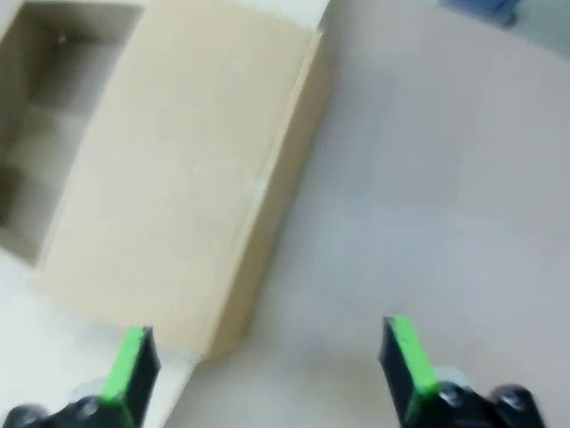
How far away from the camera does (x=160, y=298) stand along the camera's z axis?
23.9 cm

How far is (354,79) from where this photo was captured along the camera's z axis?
377mm

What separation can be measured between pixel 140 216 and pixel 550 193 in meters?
0.32

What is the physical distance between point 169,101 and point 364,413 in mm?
282

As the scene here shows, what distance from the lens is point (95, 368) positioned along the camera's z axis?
0.28 m

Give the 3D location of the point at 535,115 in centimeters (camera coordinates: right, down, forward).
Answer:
(22.4, -8.6, 33.0)

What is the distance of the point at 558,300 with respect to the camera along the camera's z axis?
0.30 meters

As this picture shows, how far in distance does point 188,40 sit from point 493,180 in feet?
0.86

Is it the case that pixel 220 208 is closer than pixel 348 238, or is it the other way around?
pixel 220 208

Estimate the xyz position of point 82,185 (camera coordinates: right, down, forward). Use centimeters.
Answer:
(-12.1, -1.8, 23.8)

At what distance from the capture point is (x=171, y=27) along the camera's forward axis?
252mm

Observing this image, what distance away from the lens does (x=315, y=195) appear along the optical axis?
1.208 feet

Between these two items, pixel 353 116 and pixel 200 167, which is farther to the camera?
pixel 353 116

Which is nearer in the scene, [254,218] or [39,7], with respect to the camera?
[254,218]

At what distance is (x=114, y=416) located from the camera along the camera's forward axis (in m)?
0.09

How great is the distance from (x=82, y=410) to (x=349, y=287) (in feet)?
0.92

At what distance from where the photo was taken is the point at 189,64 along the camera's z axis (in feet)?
0.83

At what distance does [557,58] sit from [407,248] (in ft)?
0.79

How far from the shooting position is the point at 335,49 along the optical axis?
15.25 inches

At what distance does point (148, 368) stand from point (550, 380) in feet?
1.07

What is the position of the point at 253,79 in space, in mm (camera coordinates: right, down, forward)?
(-19, -83, 256)
